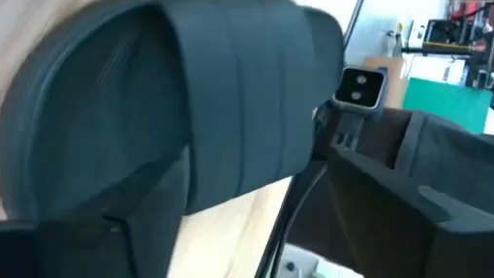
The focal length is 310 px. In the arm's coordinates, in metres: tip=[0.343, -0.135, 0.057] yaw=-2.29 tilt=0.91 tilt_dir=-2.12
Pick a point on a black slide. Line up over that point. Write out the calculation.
Black slide: at (167, 104)
Going straight down, the gripper lands at: (210, 145)
Error right in the image ~ -0.004 m
Error up in the image ~ 0.015 m
Image right, in the arm's axes = (cos(yaw), sin(yaw)) = (cos(-2.29), sin(-2.29)) = (-0.659, -0.752)
Image up, in the arm's axes = (-sin(yaw), cos(yaw)) = (0.752, -0.659)
Move = error right * image right + error up * image up = -0.004 * (-0.659, -0.752) + 0.015 * (0.752, -0.659) = (0.014, -0.007) m
New position = tip + move = (0.343, -0.135) + (0.014, -0.007) = (0.357, -0.142) m
Length of the move = sqrt(0.014**2 + (-0.007)**2) = 0.016 m
Lined up to begin with (within 0.02 m)? 0.016 < 0.02, so yes
